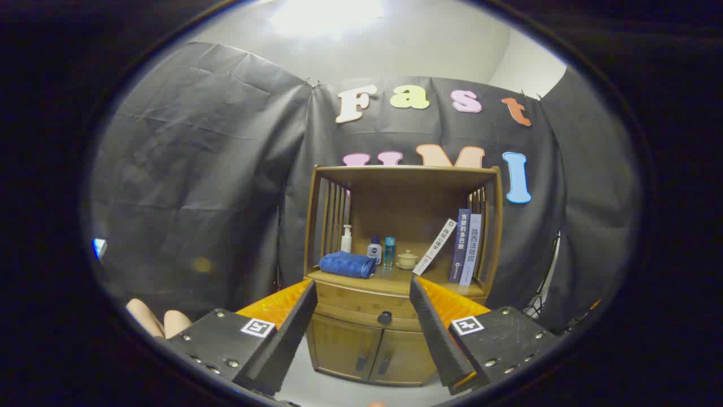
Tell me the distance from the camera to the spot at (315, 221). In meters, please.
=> 0.561 m.
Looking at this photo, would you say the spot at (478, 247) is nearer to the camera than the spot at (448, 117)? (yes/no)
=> Yes.
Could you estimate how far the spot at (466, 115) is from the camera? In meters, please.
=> 0.822 m.
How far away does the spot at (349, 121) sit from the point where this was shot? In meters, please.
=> 1.020 m.
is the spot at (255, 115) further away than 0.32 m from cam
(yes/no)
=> Yes.
